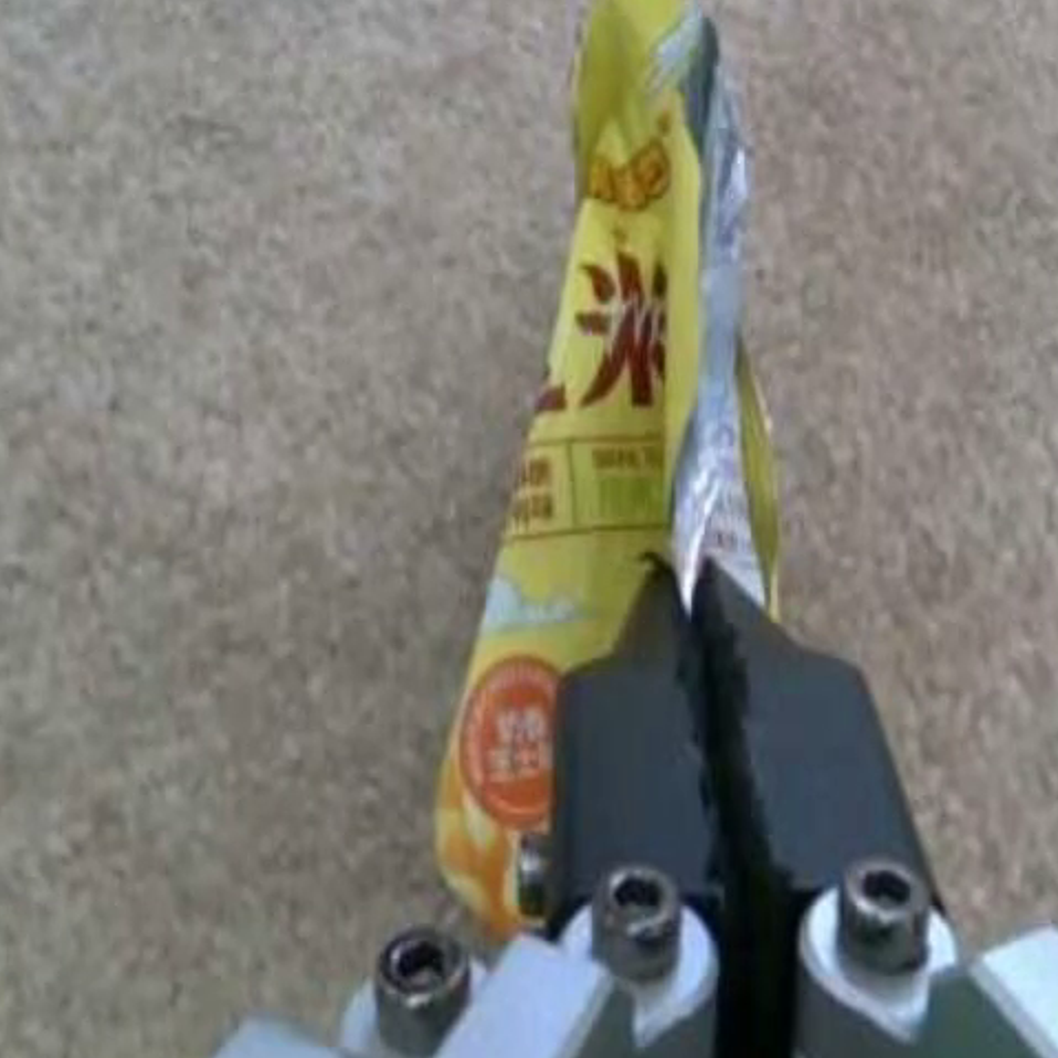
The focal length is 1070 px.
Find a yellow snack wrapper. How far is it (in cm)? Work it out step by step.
Location: (646, 460)
Edge pixels: (530, 431), (773, 478)
Size in pixels = √((773 - 530)² + (478 - 431)²) = 248 px
Real size ≈ 3.3 cm
Depth = focal length × real size / size in pixels = 1070 × 3.3 / 248 = 14.2 cm
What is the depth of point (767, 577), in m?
0.142
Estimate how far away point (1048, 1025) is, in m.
0.072
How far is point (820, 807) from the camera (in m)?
0.102
